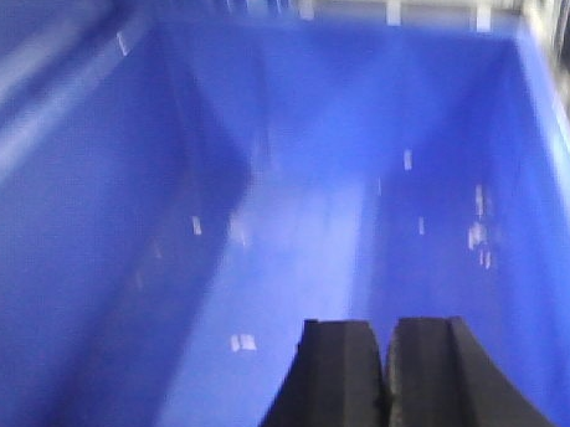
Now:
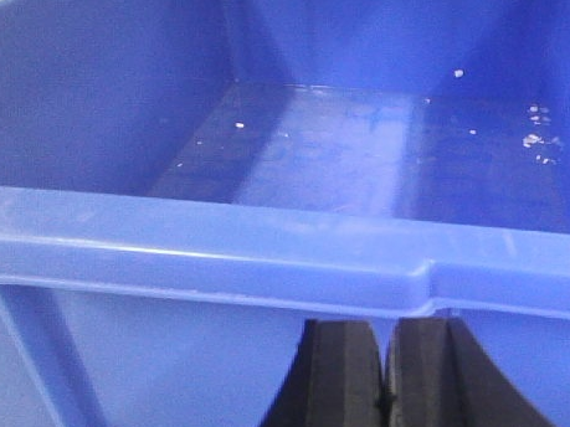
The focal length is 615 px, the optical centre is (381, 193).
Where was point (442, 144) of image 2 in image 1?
[392, 242]
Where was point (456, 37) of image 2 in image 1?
[404, 131]
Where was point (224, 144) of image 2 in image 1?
[182, 250]
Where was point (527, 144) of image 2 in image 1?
[471, 246]
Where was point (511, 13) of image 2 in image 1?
[454, 111]
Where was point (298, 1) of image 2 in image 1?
[251, 99]
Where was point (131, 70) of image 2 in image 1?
[89, 211]
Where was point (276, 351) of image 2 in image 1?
out of view
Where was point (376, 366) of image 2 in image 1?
on the gripper
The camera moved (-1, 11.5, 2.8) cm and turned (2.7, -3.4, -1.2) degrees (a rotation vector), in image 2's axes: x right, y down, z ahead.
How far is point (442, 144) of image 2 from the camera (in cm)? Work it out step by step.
Match in image 1: (392, 242)
Lens distortion: small
Without the rotation = (392, 242) rotated by (-2.7, 3.4, 1.2) degrees = (427, 272)
Disparity in y = 272 - 144 = 128 px
Pixels from centre = 272 - 193 = 79 px
Depth = (focal length × move down - pixels from centre × move ahead) / disparity = (615 × 11.5 - 79 × 2.8) / 128 = (7072.5 - 221.2) / 128 = 6851.3 / 128 = 53.5 cm
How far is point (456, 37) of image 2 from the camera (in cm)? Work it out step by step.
Match in image 1: (404, 131)
Lens distortion: small
Without the rotation = (404, 131) rotated by (-2.7, 3.4, 1.2) degrees = (442, 161)
Disparity in y = 161 - 37 = 124 px
Pixels from centre = 161 - 193 = -32 px
Depth = (focal length × move down - pixels from centre × move ahead) / disparity = (615 × 11.5 - (-32) × 2.8) / 124 = (7072.5 - (-89.6)) / 124 = 7162.1 / 124 = 57.8 cm
